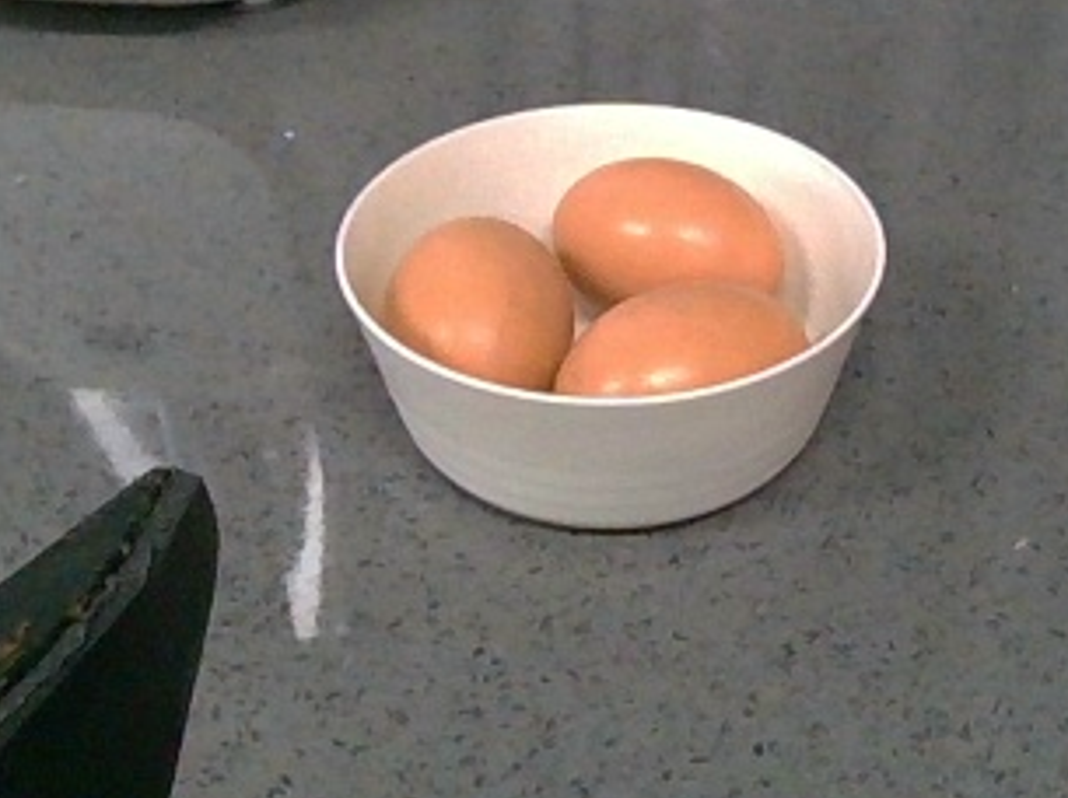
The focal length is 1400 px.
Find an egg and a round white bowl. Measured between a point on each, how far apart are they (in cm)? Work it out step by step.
Egg: at (477, 302), depth ≈ 29.1 cm
Round white bowl: at (562, 460), depth ≈ 27.1 cm
Offset in the image plane ≈ 3.5 cm
Depth offset = 29.1 - 27.1 = 2.0 cm
Straight-line distance = sqrt(offset in the image plane^2 + depth offset^2) = sqrt(3.5^2 + 2.0^2) = 4.0 cm
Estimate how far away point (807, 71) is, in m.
0.485
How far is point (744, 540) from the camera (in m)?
0.290
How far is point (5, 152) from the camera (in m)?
0.431
